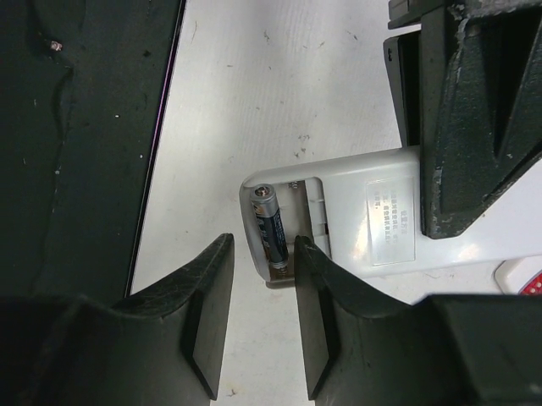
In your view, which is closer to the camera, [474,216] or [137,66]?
[474,216]

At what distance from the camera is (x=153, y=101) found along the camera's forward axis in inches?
10.21

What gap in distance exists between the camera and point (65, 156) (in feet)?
0.82

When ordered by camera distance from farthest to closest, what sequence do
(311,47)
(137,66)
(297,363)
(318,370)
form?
(297,363) > (311,47) > (137,66) > (318,370)

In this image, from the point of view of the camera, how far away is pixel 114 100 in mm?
252

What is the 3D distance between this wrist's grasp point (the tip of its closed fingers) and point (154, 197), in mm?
153

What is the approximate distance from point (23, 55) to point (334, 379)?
0.29 m

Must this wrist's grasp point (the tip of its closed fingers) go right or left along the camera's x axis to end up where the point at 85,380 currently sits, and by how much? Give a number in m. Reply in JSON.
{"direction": "left", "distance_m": 0.018}

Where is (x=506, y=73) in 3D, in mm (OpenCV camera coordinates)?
(71, -38, 98)

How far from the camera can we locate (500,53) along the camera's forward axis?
0.10 meters

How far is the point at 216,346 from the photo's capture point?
0.346ft

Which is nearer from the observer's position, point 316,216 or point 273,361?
point 316,216

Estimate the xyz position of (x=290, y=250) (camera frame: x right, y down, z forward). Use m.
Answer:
(0.010, 0.022, 0.148)

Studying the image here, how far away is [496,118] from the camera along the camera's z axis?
10.5 cm

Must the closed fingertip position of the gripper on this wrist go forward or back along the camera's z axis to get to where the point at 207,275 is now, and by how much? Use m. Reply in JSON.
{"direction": "back", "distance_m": 0.053}

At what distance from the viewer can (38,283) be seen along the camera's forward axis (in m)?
0.26

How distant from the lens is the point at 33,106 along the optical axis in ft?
0.78

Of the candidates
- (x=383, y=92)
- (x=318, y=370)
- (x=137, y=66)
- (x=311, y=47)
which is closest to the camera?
(x=318, y=370)

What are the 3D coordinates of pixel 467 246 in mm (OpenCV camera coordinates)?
(81, 18, 135)

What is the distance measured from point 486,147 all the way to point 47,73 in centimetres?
27.6

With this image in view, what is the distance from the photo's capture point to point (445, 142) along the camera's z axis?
10.8 cm

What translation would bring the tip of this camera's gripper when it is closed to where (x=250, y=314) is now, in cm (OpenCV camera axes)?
(-1.5, 8.4, 15.6)

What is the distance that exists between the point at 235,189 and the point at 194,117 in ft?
0.22

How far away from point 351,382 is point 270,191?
0.258 ft

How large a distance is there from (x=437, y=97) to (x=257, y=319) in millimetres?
257

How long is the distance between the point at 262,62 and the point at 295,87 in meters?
0.04
